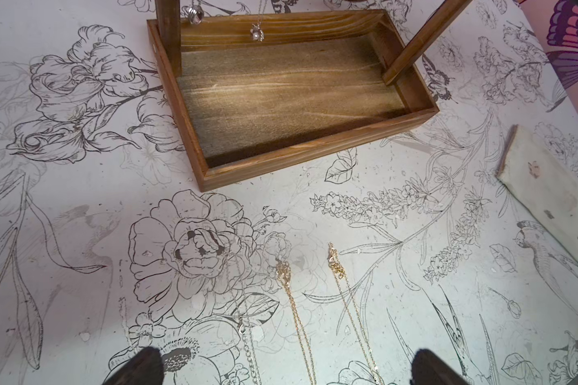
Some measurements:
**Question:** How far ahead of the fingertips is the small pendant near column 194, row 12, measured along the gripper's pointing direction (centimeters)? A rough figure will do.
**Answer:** 22 centimeters

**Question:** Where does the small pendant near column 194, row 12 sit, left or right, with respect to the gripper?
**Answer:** left

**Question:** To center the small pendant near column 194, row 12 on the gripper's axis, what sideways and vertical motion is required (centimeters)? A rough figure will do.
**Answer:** left: 8 centimeters / up: 12 centimeters

